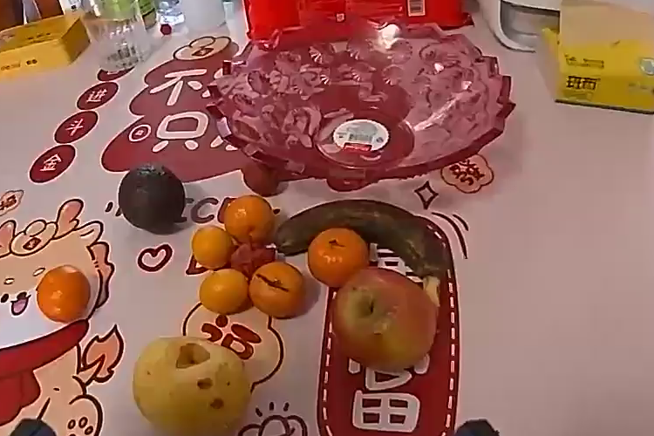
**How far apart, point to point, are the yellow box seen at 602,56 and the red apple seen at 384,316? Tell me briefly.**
It's about 42.0 cm.

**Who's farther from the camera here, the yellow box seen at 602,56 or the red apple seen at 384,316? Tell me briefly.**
It would be the yellow box.

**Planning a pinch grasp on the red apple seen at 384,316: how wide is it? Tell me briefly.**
Just about 6.8 cm.

